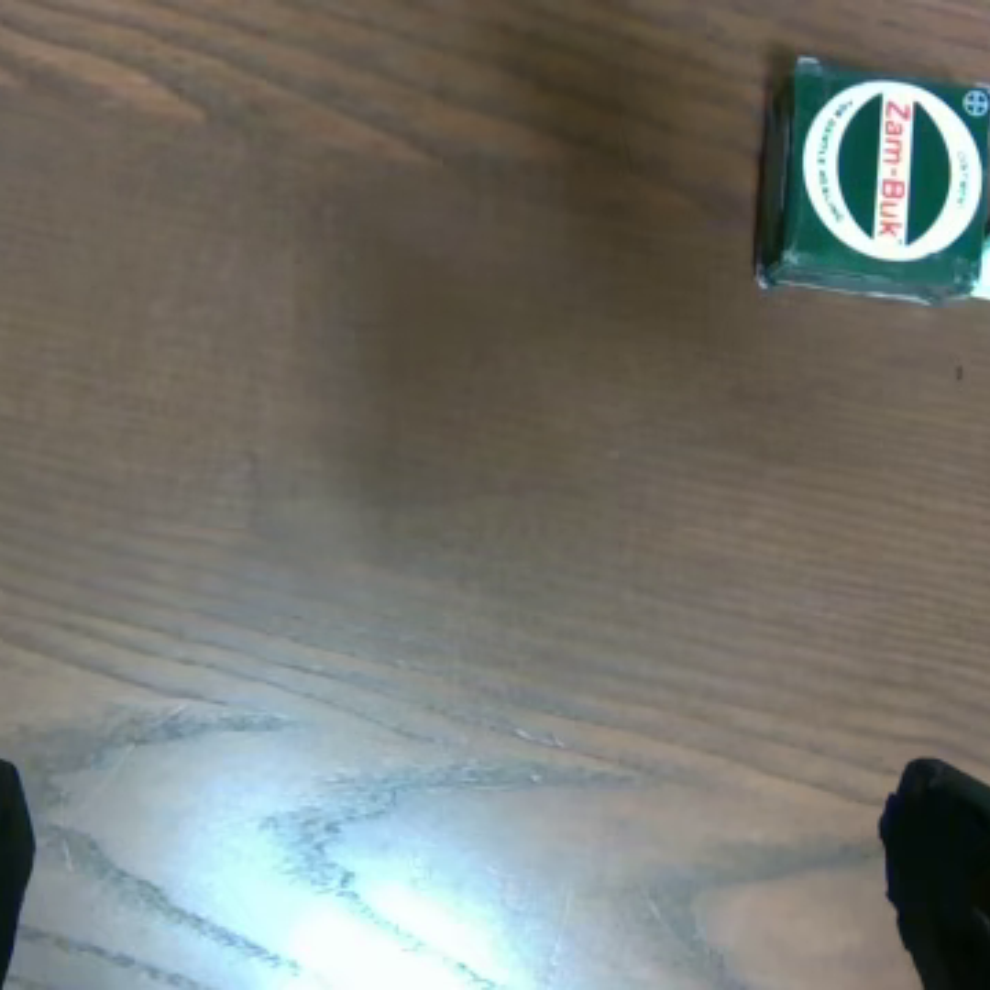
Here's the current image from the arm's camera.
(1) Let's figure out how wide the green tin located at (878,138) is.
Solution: About 64 millimeters across.
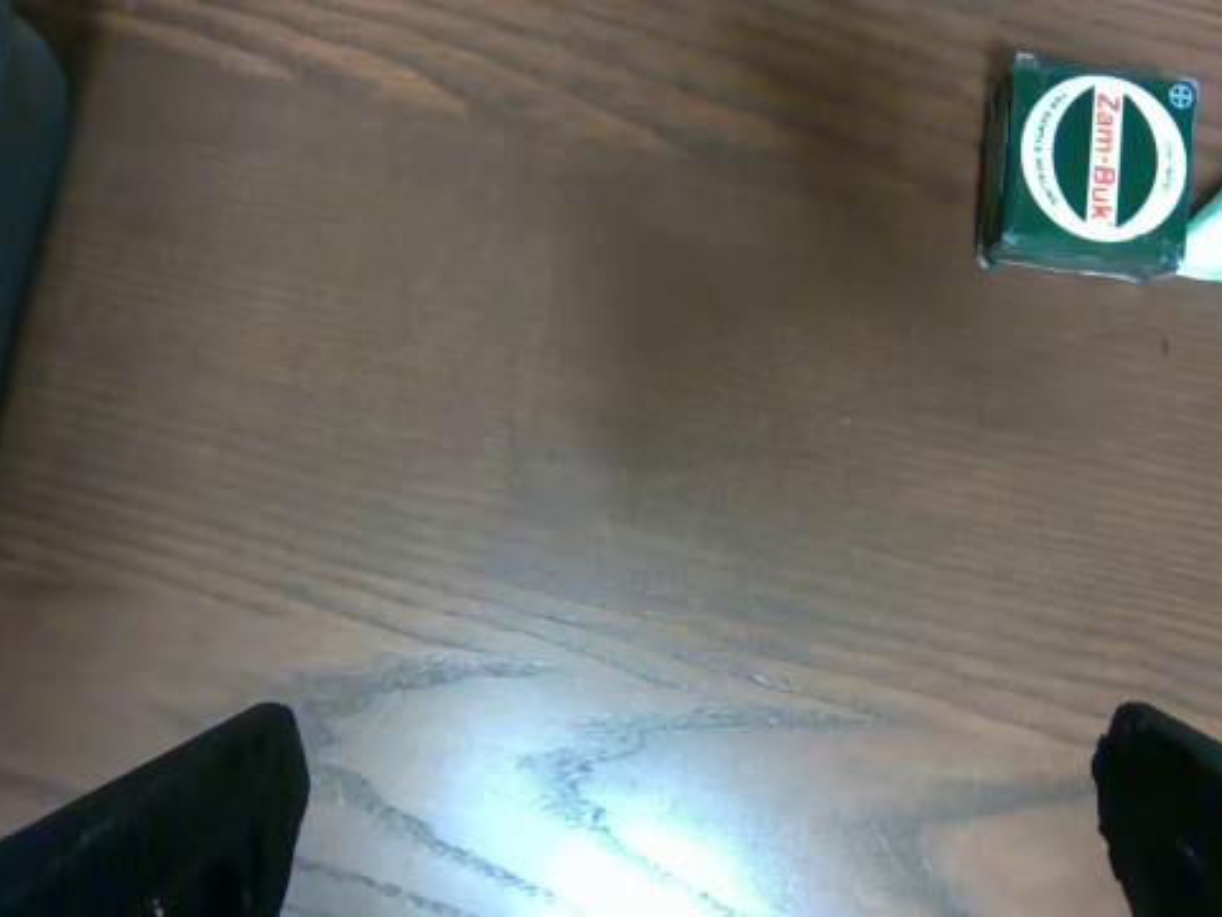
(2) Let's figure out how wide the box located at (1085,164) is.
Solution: About 64 millimeters across.
